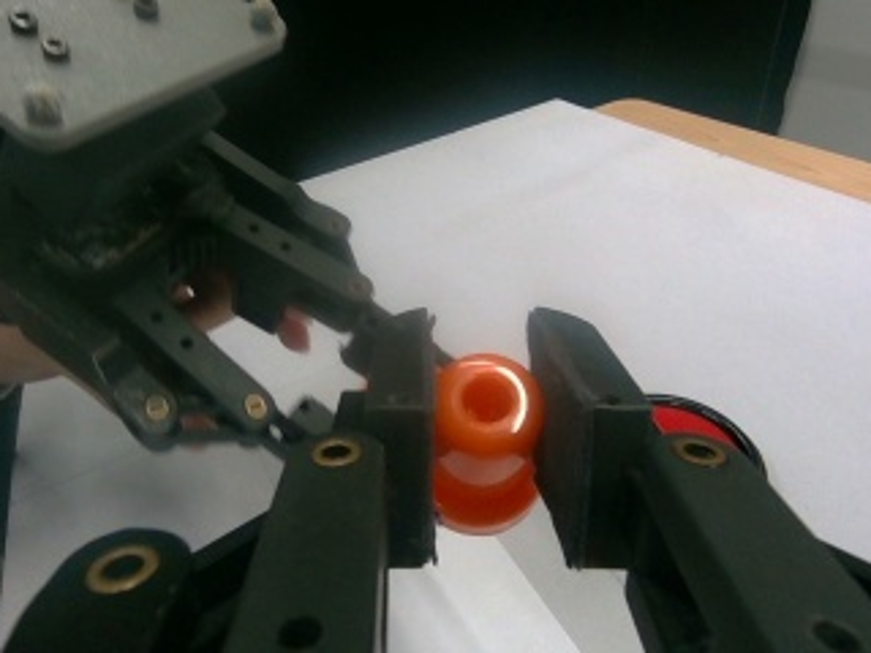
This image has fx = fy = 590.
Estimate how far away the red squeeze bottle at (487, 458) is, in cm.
9.5
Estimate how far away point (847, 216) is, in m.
0.356
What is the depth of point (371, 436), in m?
0.074
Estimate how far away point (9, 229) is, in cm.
13.9
